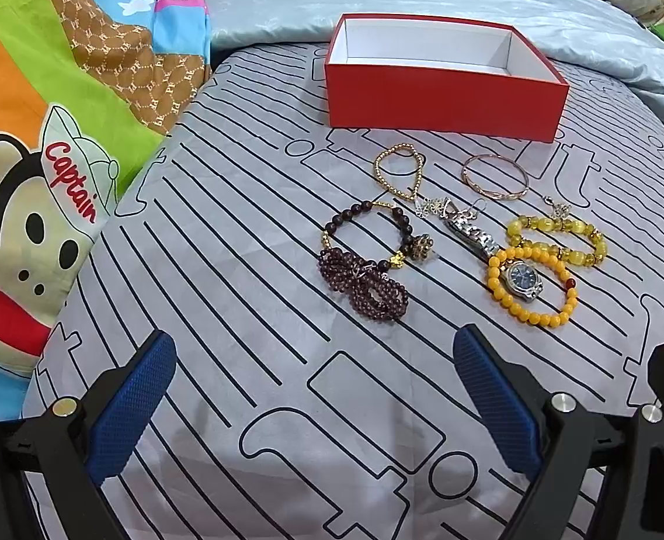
### Report the depth difference of pixel x=143, y=137 with respect to pixel x=66, y=352.
It's 17.1 cm deeper.

### What distance is pixel x=595, y=335 from the camera at?
Estimated at 18.8 cm.

### What's the distance between pixel x=205, y=76 and pixel x=66, y=352?
It's about 43.1 cm.

### How far does the camera sit from pixel x=183, y=67?
I'd estimate 42.6 cm.

### Find the distance between pixel x=125, y=111 and the camera.
About 35.4 cm from the camera.

### please estimate depth for pixel x=205, y=76
Approximately 45.1 cm.

